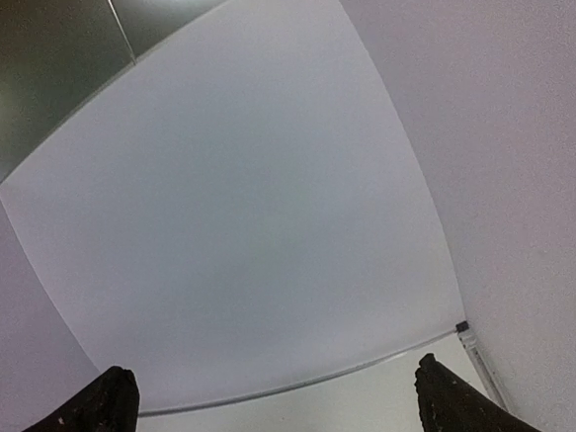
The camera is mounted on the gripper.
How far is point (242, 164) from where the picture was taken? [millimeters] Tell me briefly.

Roughly 719 millimetres.

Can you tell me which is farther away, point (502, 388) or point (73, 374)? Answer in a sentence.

Point (73, 374) is further.

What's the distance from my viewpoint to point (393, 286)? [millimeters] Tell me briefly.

Roughly 764 millimetres from the viewpoint.

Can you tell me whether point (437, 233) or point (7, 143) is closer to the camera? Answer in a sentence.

The closer one is point (437, 233).

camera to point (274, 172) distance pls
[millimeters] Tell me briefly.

Somewhere near 716 millimetres.

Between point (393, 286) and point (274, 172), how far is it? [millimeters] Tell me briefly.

Looks like 381 millimetres.

